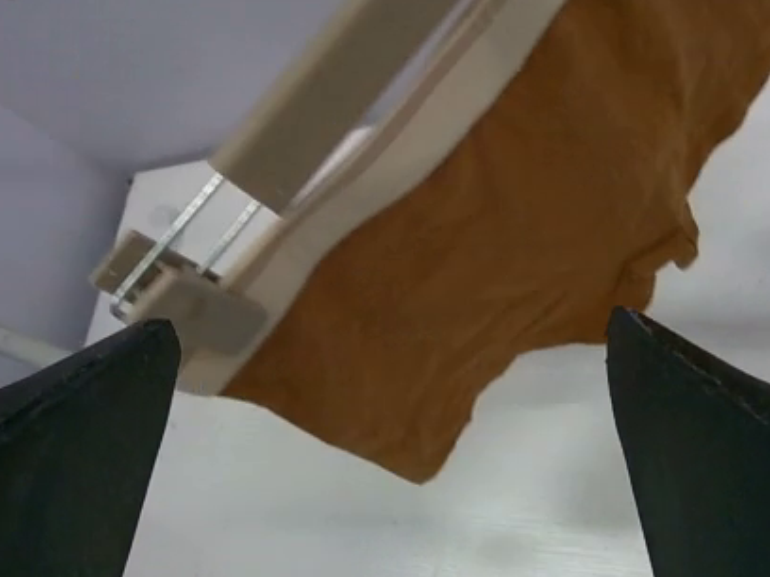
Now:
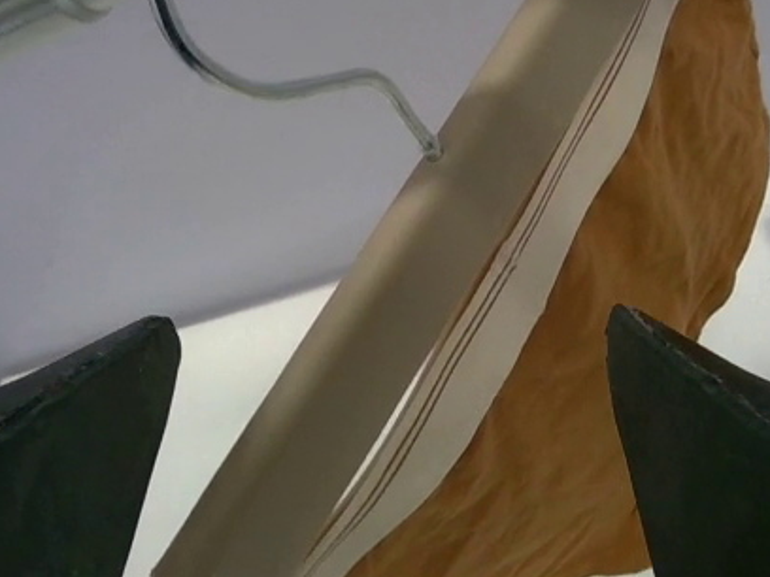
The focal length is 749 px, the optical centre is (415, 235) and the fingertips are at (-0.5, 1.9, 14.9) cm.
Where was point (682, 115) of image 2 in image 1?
out of view
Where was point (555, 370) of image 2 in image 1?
[533, 126]
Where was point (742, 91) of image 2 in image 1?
out of view
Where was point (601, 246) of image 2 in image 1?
[585, 32]
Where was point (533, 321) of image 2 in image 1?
[511, 73]
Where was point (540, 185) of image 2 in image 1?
out of view
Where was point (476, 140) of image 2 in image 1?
out of view
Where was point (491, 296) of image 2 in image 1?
[470, 38]
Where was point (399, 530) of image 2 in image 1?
[390, 212]
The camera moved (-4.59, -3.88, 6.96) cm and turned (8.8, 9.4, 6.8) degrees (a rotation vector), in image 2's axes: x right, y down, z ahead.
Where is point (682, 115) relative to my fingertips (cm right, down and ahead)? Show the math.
In image 1: out of view, so can't triangulate
Depth ≈ 24.6 cm
Right of the camera = (x - centre x) * depth / focal length = (682 - 415) * 24.6 / 749 = 8.8 cm
Down from the camera = (y - centre y) * depth / focal length = (115 - 235) * 24.6 / 749 = -3.9 cm
From the fingertips = (right, down, depth) - fingertips = (8.8, -3.9, 24.6) - (-0.5, 1.9, 14.9) = (9.3, -5.8, 9.7) cm
Would the fingertips close on that exact spot? no
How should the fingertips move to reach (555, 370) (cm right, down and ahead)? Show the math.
In image 1: (533, 126)
Lens distortion: small
Corrected for the turn = (533, 126) rotated by (-8.8, -9.4, -6.8) degrees = (402, 237)
Shift in x = 402 - 555 = -153 px
Pixels from centre = 402 - 415 = -13 px
Depth = (focal length * move right - pixels from centre * move ahead) / shift = (749 * (-4.59) - (-13) * 6.96) / (-153) = (-3437.91 - (-90.48)) / (-153) = -3347.43 / (-153) = 21.9 cm
Right of the camera = (x - centre x) * depth / focal length = (555 - 415) * 21.9 / 749 = 4.1 cm
Down from the camera = (y - centre y) * depth / focal length = (370 - 235) * 21.9 / 749 = 3.9 cm
From the fingertips = (right, down, depth) - fingertips = (4.1, 3.9, 21.9) - (-0.5, 1.9, 14.9) = (4.6, 2.0, 7.0) cm
Would the fingertips close on that exact spot? no
